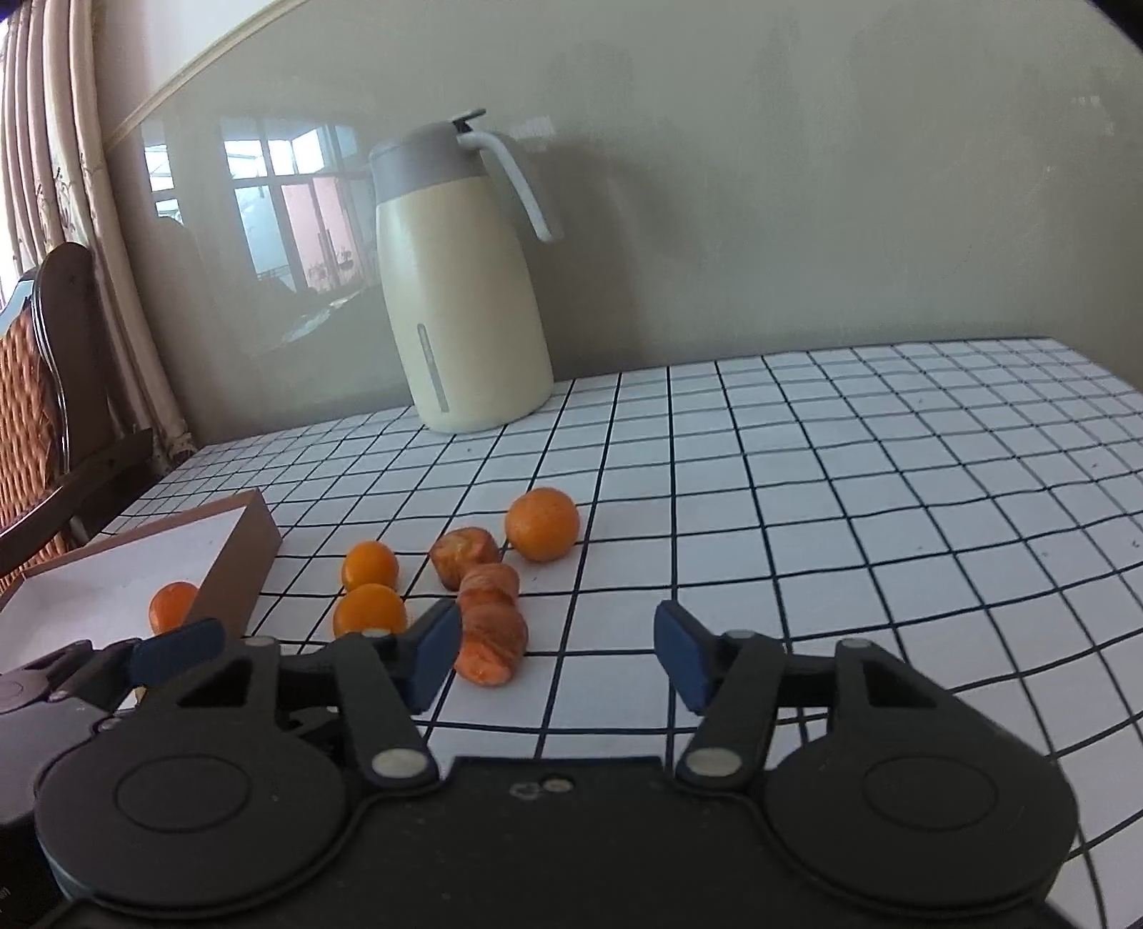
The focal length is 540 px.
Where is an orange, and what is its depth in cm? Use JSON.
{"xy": [541, 524], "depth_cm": 26.3}
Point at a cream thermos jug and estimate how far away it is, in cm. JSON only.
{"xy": [454, 272], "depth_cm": 39.5}
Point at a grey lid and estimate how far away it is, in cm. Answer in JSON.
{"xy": [422, 159], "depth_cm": 35.7}
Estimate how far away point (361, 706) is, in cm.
6.8
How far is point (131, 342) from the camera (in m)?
0.59
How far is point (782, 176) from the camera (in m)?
0.42
